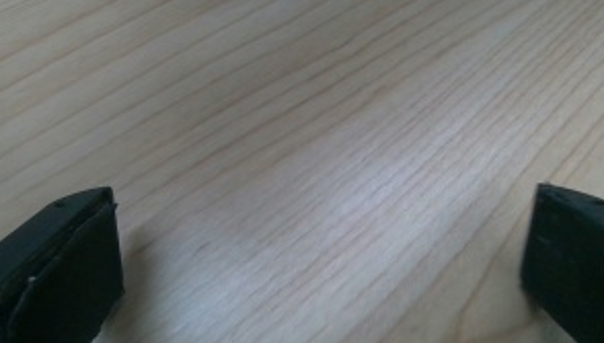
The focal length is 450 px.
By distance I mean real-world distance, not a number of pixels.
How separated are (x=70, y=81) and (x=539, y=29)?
12.6 centimetres

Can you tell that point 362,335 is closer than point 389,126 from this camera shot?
Yes

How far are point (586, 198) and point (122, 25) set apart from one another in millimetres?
117

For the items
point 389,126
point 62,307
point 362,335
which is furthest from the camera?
point 389,126

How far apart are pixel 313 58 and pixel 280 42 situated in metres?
0.010

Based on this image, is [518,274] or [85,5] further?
[85,5]

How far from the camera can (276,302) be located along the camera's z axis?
0.300 ft

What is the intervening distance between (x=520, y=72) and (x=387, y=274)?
0.214 feet

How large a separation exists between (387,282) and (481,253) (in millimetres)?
22

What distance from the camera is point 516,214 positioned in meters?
0.102

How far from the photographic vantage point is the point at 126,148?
10.6 centimetres

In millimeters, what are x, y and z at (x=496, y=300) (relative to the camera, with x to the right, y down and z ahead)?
(40, 27, 93)

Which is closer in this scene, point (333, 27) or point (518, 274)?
point (518, 274)

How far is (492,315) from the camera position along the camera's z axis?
0.302 ft

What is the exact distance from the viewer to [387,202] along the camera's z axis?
0.335 feet

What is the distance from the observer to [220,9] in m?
0.126

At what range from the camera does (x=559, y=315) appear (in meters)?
0.078

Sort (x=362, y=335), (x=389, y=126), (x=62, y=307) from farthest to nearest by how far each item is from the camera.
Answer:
(x=389, y=126), (x=362, y=335), (x=62, y=307)

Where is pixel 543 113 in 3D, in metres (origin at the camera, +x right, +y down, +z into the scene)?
(0.059, -0.014, 0.113)

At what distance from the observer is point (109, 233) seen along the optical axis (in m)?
0.075

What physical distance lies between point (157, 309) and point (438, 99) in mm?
83

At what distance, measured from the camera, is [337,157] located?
10.7 centimetres

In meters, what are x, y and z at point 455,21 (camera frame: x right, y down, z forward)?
(0.042, -0.041, 0.126)
